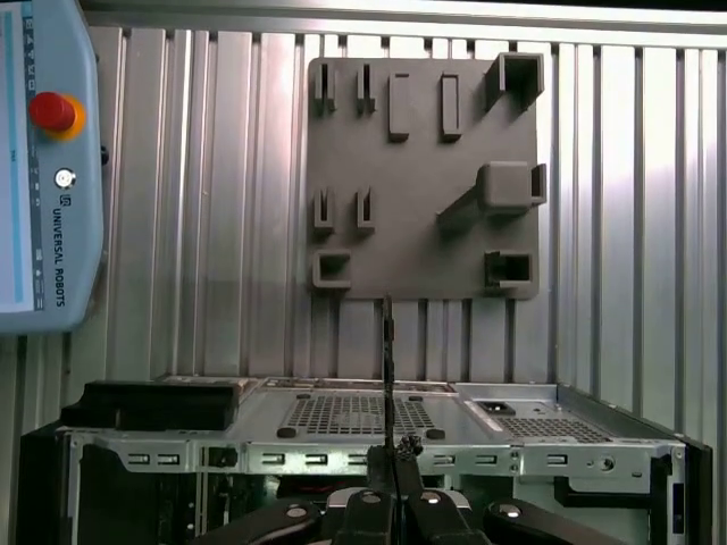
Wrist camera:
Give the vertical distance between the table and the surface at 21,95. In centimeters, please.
Approximately 3.8 centimeters
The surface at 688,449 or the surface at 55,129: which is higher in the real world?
The surface at 688,449
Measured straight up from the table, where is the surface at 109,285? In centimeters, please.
Approximately 0.0 centimeters
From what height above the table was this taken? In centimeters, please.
Approximately 40.3 centimeters
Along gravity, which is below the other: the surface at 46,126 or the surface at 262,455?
The surface at 46,126
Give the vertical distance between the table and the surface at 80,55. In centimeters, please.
Approximately 4.3 centimeters
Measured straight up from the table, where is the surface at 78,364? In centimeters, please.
Approximately 0.0 centimeters
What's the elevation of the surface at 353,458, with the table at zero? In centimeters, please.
Approximately 17.0 centimeters
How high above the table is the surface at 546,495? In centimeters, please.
Approximately 15.6 centimeters
